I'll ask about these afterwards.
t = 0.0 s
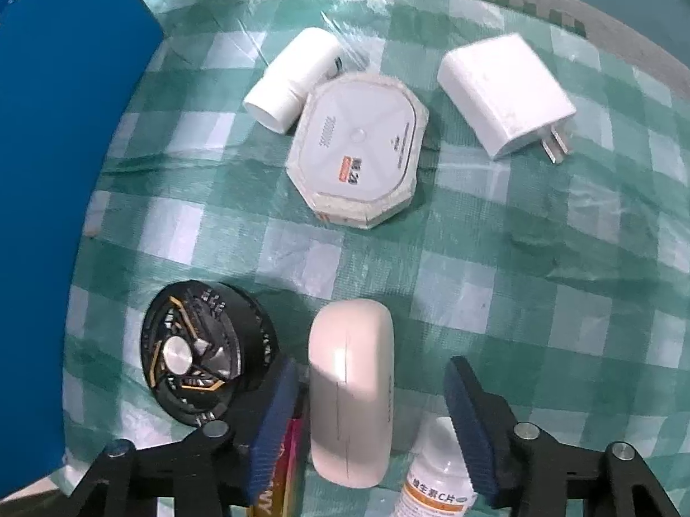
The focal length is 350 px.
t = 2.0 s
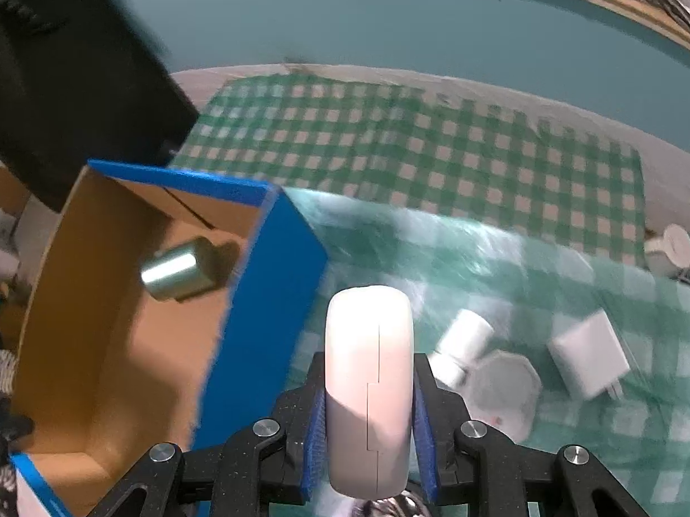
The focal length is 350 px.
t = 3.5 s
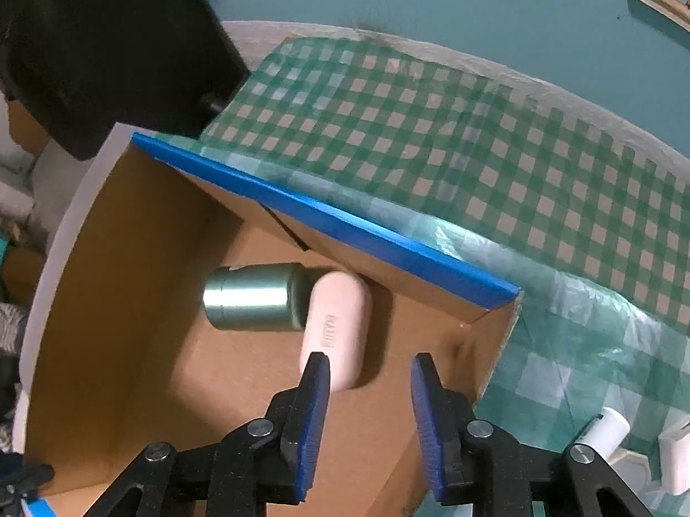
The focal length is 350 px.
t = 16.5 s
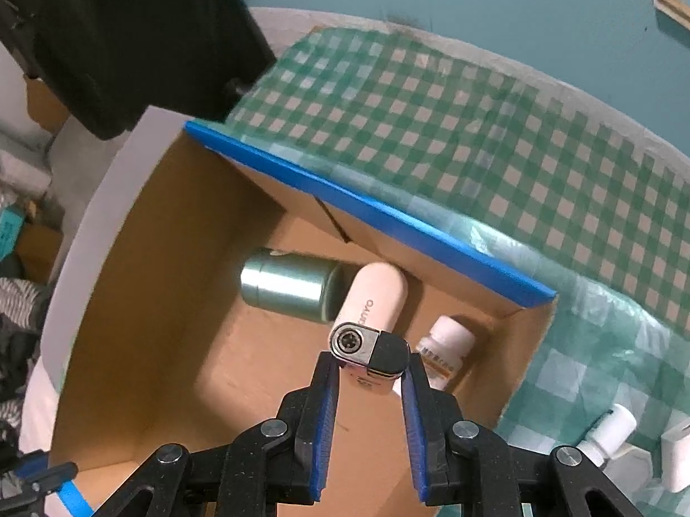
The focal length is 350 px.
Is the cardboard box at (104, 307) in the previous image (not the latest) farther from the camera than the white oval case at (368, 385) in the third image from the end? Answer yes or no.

yes

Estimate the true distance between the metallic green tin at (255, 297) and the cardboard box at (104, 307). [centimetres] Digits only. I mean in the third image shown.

12.0

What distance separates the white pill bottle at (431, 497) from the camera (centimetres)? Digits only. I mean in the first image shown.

11.3

